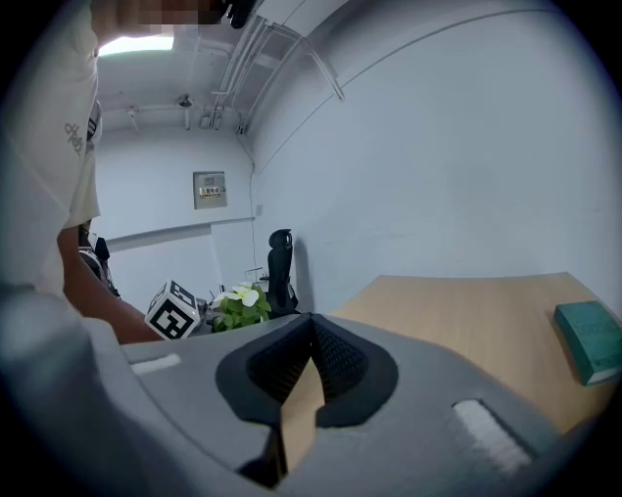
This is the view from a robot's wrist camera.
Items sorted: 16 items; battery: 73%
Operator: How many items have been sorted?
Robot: 16 items
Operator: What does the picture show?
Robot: A gripper with dark fingertips faces a wooden table with a green box-like object on it, in a white-walled room with a chair, a plant and a person at the left.
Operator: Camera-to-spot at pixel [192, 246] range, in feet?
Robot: Looks like 5.2 feet.
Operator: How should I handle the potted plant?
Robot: Hold it by its base and keep it upright, without squeezing the flowers or leaves.
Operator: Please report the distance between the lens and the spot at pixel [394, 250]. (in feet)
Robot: I'd say 2.5 feet.
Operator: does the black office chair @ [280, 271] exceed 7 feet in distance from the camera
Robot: no
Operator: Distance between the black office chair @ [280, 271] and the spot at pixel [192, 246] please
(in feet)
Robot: Approximately 4.3 feet.
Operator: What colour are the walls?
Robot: White, slightly bluish
